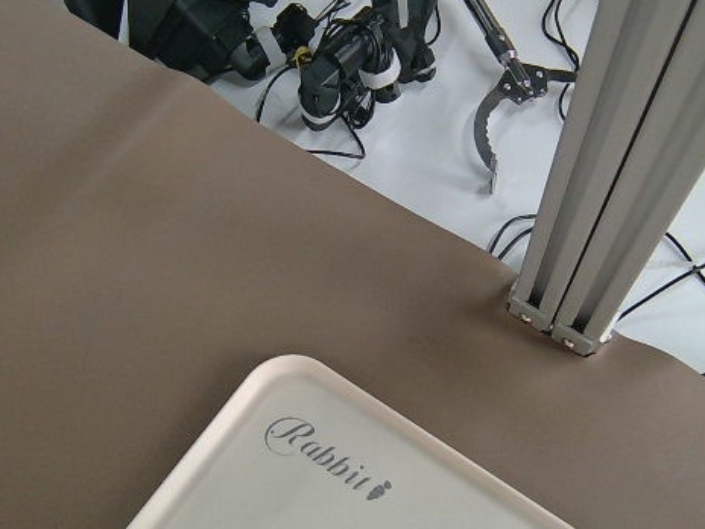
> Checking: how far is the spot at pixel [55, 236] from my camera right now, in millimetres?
The depth is 543 millimetres.
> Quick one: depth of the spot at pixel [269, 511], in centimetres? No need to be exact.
43 centimetres, roughly.
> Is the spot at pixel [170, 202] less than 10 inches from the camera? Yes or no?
no
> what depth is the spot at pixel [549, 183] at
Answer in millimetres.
Approximately 347 millimetres.
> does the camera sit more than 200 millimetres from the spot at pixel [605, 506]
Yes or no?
yes
